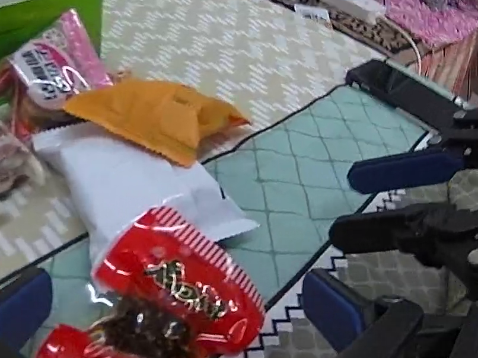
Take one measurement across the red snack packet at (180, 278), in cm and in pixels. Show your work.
Real span ≈ 6.7 cm
Opposite edges: (121, 235), (257, 334)
Span in the image = √((257 − 121)² + (334 − 235)²) = 168 px
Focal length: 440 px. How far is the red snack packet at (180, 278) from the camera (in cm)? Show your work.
Distance from the camera = focal length × real span / span in the image = 440 × 6.7 / 168 = 17.5 cm
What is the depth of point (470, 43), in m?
1.10
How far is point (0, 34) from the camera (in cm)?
24.4
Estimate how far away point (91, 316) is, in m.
0.17
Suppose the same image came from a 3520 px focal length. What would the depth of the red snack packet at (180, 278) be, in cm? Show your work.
Distance from the camera = focal length × real span / span in the image = 3520 × 6.7 / 168 = 140.4 cm
